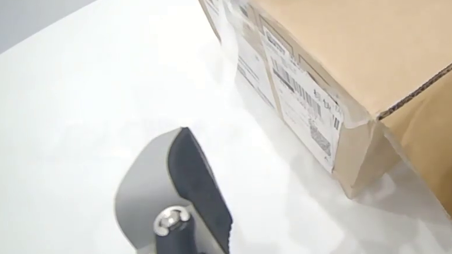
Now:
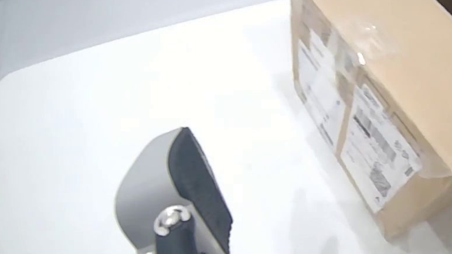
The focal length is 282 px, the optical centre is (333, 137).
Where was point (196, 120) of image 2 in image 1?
[120, 112]
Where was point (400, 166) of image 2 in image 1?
[327, 119]
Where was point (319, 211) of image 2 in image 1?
[272, 184]
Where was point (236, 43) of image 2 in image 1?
[153, 13]
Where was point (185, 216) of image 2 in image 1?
on the gripper
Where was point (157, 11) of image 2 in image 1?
[95, 1]
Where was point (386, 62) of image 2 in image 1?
out of view
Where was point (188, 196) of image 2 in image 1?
on the gripper
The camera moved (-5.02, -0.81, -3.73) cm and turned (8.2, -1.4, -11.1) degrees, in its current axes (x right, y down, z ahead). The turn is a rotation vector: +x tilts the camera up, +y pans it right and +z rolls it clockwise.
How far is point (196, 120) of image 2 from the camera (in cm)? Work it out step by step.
Match in image 1: (120, 112)
Lens distortion: too large to triangulate
Depth ≈ 34.9 cm
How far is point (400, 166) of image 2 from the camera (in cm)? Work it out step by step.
Match in image 1: (327, 119)
Lens distortion: small
With the camera's turn undone = (327, 119) rotated by (-8.2, 1.4, 11.1) degrees = (334, 159)
Parallax in x = 334 - 400 = -66 px
Pixels from centre = 334 - 333 = 1 px
Depth = (focal length × move right - pixels from centre × move ahead) / parallax = (282 × (-5.02) - 1 × (-3.73)) / (-66) = (-1415.64 - (-3.73)) / (-66) = -1411.91 / (-66) = 21.4 cm
